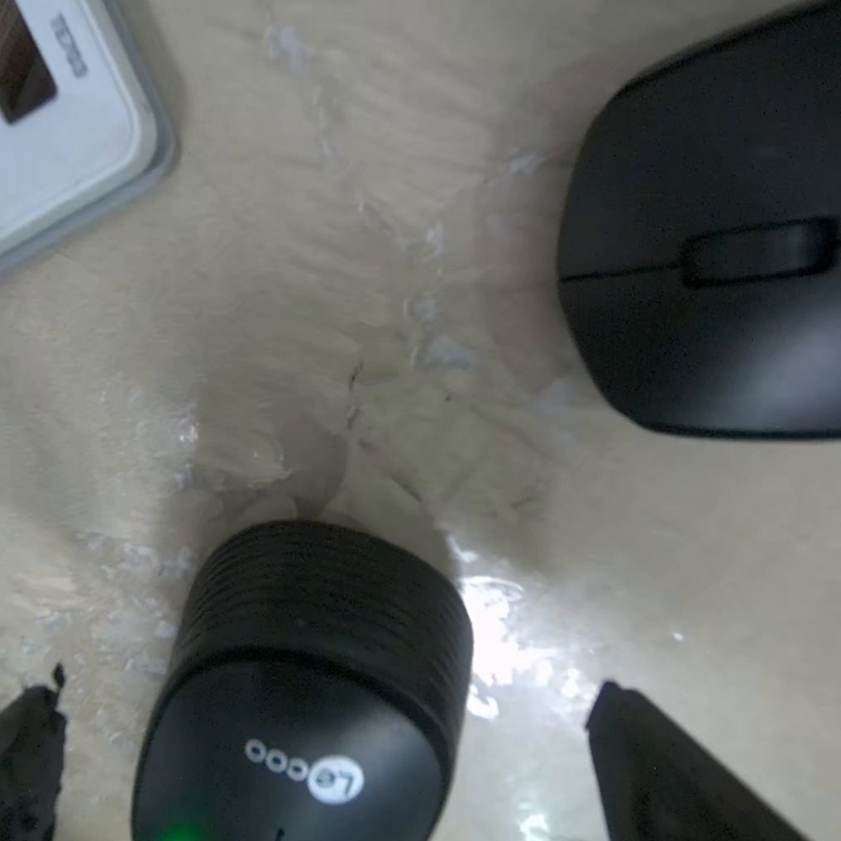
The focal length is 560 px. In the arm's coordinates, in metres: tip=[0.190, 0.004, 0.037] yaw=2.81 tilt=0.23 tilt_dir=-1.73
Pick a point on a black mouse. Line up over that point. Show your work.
Black mouse: at (301, 719)
Where the gripper would land: (342, 716)
Offset right in the image: about -0.007 m
Offset up in the image: about 0.002 m
Image right, in the arm's axes = (cos(yaw), sin(yaw)) = (cos(2.81), sin(2.81)) = (-0.946, 0.326)
Image up, in the arm's axes = (-sin(yaw), cos(yaw)) = (-0.326, -0.946)
Move = offset right * image right + offset up * image up = -0.007 * (-0.946, 0.326) + 0.002 * (-0.326, -0.946) = (0.006, -0.004) m
New position = tip + move = (0.190, 0.004) + (0.006, -0.004) = (0.196, 0.000) m
Length of the move = sqrt(0.006^2 + (-0.004)^2) = 0.007 m
Lined up already (within 0.02 m)? 0.007 < 0.02, so yes
